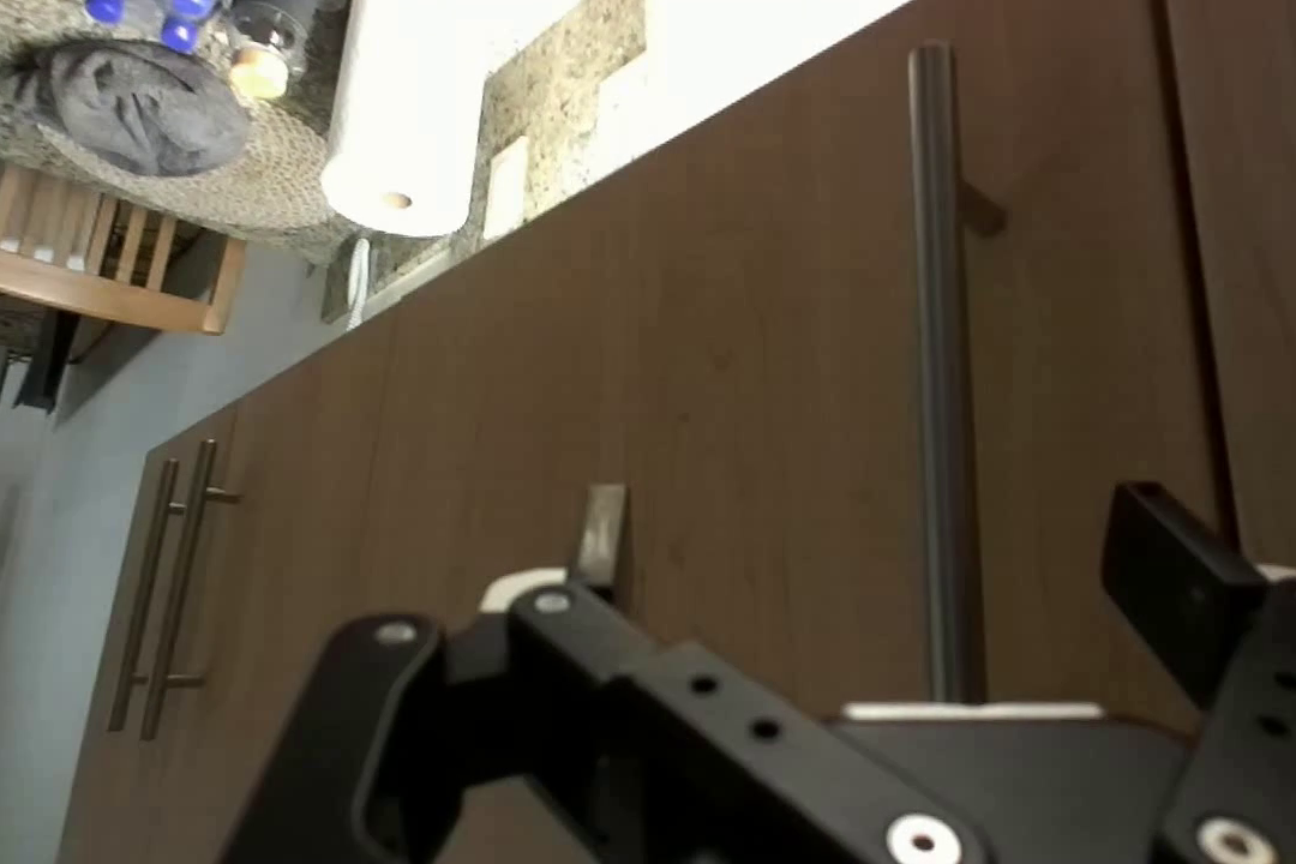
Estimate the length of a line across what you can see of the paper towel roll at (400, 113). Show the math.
Actual size ≈ 15.8 cm
Edge pixels: (334, 105), (479, 123)
Apparent size = √((479 − 334)² + (123 − 105)²) = 146 px
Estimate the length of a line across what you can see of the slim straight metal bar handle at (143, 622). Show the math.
Actual size ≈ 20.2 cm
Edge pixels: (121, 730), (177, 462)
Apparent size = √((177 − 121)² + (730 − 462)²) = 274 px
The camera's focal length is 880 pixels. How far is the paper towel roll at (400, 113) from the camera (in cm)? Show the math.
Depth = focal length × actual size / apparent size = 880 × 15.8 / 146 = 95.2 cm
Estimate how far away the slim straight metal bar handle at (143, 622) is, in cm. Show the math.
Depth = focal length × actual size / apparent size = 880 × 20.2 / 274 = 64.9 cm
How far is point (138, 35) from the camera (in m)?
0.954
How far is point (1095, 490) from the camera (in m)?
0.200
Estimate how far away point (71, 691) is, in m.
2.372
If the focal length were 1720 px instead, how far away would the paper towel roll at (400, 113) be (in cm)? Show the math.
Depth = focal length × actual size / apparent size = 1720 × 15.8 / 146 = 186.1 cm
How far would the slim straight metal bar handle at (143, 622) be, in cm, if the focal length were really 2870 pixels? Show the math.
Depth = focal length × actual size / apparent size = 2870 × 20.2 / 274 = 211.6 cm
